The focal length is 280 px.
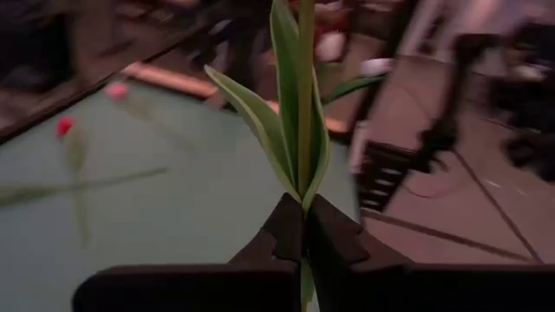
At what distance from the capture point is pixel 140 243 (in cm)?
45.4

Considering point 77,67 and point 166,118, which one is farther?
point 77,67

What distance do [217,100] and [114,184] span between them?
0.43 meters

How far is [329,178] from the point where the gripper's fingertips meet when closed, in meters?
0.63

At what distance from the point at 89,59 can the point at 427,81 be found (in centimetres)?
449.7

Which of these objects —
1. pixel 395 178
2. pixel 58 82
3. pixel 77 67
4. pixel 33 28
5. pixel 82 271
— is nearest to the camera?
pixel 82 271

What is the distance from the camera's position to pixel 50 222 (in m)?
0.44

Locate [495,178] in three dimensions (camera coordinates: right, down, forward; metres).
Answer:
(2.381, 0.222, 3.058)

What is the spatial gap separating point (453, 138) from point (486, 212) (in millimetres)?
2213

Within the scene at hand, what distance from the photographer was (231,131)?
2.588ft

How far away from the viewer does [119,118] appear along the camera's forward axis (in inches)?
27.58

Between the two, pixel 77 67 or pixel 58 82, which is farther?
pixel 77 67

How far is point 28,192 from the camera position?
469 mm

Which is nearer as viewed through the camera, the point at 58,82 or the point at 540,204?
the point at 58,82

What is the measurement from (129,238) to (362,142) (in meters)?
0.62

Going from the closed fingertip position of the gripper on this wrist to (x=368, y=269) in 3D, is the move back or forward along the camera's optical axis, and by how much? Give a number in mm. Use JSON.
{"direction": "back", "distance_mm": 58}

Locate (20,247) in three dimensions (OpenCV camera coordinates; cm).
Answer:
(-37.6, 12.9, 40.3)

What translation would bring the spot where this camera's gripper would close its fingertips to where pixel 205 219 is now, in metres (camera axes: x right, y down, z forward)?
(-0.149, 0.095, 0.416)

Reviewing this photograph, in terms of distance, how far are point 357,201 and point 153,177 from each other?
46.5 cm

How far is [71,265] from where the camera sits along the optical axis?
401mm

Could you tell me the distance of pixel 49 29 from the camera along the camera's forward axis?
6.831 ft

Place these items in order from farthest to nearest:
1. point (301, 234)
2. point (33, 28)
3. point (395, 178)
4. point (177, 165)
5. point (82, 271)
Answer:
point (33, 28), point (395, 178), point (177, 165), point (82, 271), point (301, 234)

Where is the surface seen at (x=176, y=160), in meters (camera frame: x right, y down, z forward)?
(-0.232, 0.004, 0.633)

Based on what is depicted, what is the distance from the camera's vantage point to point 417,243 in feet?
6.38

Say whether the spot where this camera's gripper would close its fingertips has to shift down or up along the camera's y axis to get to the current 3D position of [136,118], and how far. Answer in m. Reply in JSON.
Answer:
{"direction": "up", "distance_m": 0.123}

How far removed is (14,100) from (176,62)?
1644mm

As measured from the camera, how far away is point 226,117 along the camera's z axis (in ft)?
2.76
